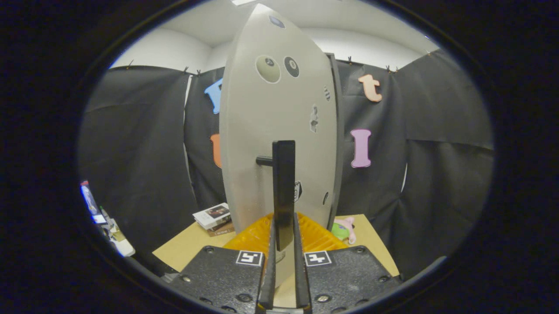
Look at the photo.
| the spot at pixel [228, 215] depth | 14 in |
